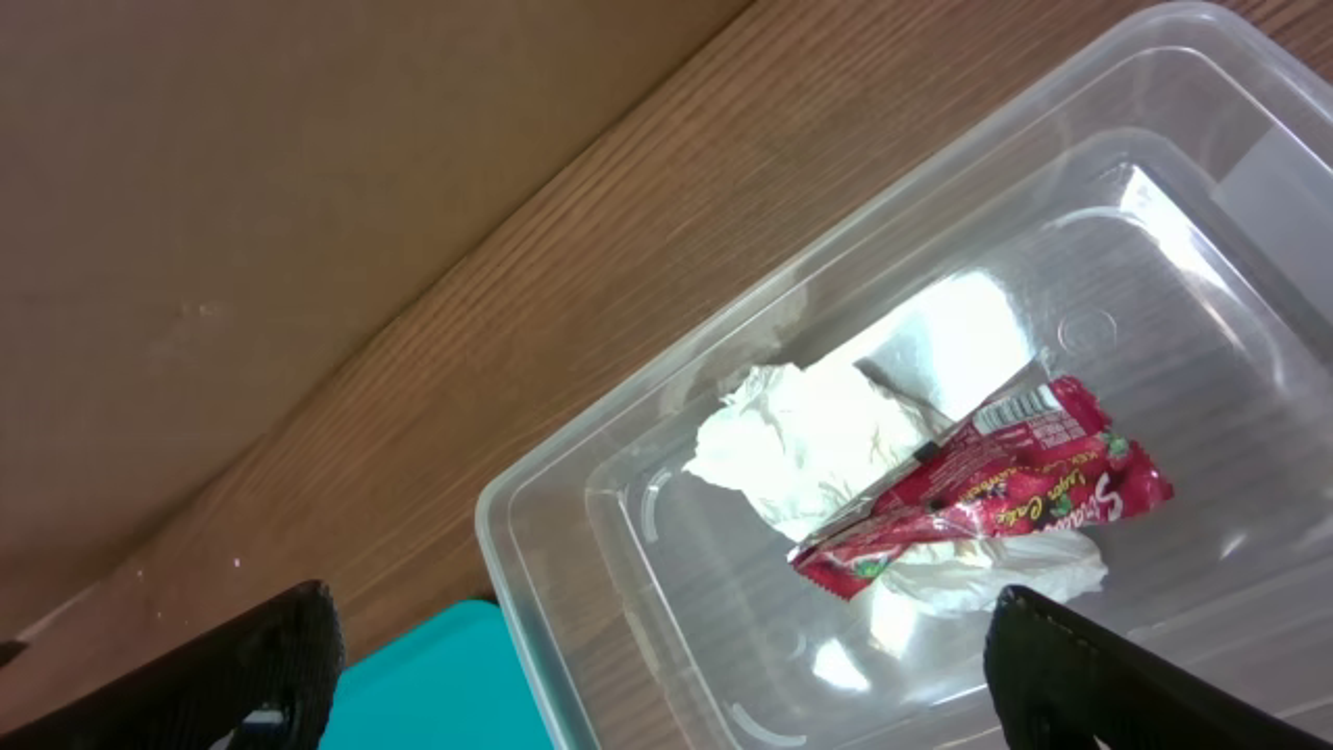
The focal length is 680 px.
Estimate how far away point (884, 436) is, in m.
0.283
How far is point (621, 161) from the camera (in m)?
0.404
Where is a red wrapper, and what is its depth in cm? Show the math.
Location: (1034, 469)
Opposite edges: (824, 525), (1123, 439)
Apparent size = sqrt((1123 - 824)^2 + (525 - 439)^2) = 311 px
Physical size ≈ 11.3 cm
Distance = focal length * physical size / apparent size = 680 * 11.3 / 311 = 24.7 cm
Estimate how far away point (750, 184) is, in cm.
36.2
